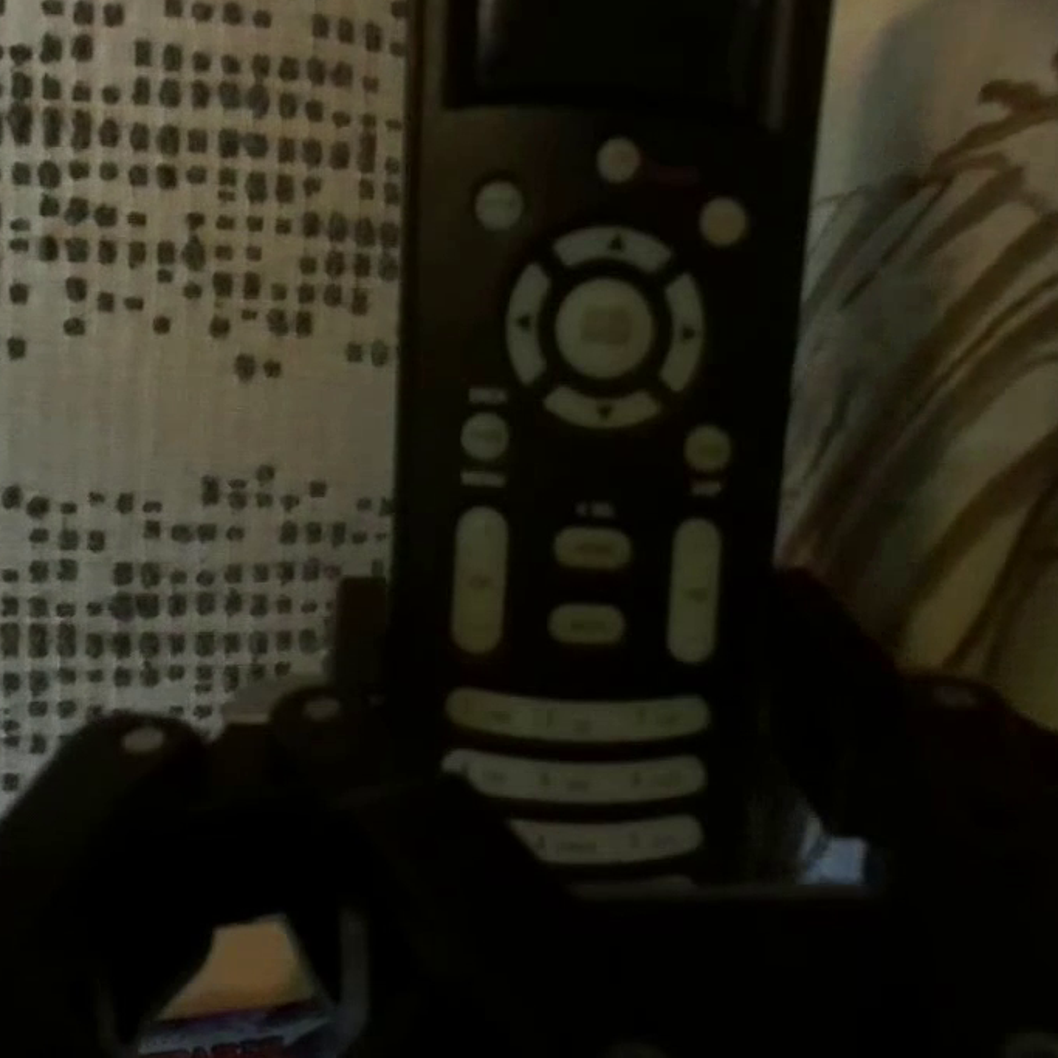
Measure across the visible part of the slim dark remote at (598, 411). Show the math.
Physical size ≈ 4.7 cm
Edges: (398, 405), (784, 418)
Size in pixels = sqrt((784 - 398)^2 + (418 - 405)^2) = 386 px
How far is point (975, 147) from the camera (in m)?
0.169
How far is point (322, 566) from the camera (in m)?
0.280
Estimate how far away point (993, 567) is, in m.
0.145
